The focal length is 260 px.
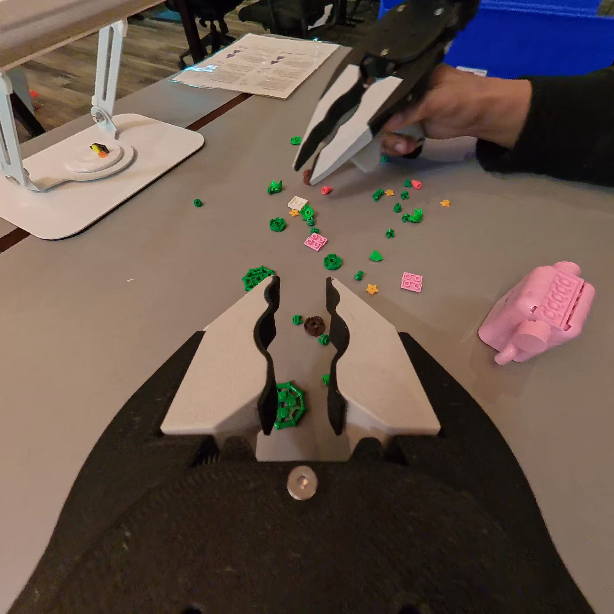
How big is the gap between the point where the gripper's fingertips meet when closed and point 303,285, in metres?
0.069

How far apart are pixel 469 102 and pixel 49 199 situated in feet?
1.432

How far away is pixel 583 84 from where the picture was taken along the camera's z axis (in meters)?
0.239

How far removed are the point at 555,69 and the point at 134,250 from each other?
538 mm

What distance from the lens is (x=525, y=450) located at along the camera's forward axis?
0.156 meters

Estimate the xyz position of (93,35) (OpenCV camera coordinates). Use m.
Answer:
(-2.373, -3.012, 2.860)

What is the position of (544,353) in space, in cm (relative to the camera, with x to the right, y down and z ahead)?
(17.3, 3.4, 18.8)

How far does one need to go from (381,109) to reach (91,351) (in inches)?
11.52

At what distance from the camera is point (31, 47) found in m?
0.166

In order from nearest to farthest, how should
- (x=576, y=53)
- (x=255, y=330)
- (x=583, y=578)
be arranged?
(x=255, y=330), (x=583, y=578), (x=576, y=53)

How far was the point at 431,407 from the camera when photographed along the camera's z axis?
6.9cm

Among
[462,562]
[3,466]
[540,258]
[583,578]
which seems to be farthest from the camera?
[540,258]

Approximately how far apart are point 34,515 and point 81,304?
14.0 centimetres

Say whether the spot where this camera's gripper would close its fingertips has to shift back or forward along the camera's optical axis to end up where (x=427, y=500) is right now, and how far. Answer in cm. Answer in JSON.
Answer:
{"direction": "back", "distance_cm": 10.5}

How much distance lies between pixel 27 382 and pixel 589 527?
35.1cm

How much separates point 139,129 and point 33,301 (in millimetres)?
279

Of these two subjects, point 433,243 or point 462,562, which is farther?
point 433,243

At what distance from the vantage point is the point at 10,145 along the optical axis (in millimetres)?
225

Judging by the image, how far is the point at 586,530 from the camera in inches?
5.36

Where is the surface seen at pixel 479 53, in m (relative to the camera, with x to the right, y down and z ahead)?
(0.226, -0.332, 0.337)

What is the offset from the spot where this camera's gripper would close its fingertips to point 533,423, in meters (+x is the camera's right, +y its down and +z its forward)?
(0.144, 0.088, 0.011)

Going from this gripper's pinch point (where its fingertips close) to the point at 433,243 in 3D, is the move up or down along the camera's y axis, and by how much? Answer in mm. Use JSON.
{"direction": "up", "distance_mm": 46}

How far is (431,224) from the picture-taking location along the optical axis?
10.26 inches

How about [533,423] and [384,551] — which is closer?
[384,551]

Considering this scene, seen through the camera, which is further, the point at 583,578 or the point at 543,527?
the point at 583,578

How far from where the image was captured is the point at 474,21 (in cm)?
31.6

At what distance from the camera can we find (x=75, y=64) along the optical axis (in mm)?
2411
